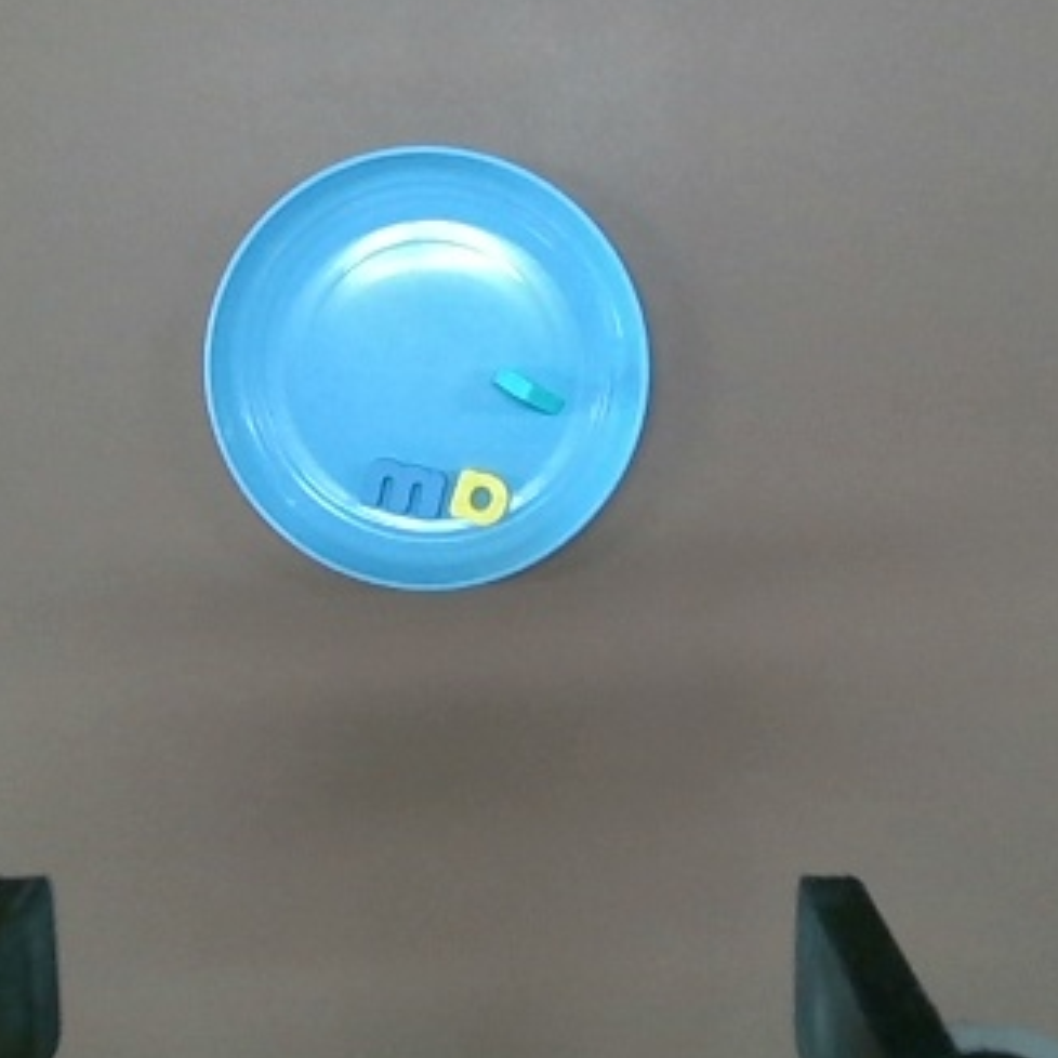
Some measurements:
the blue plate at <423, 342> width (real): 196 millimeters.
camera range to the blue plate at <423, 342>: 573 millimeters.
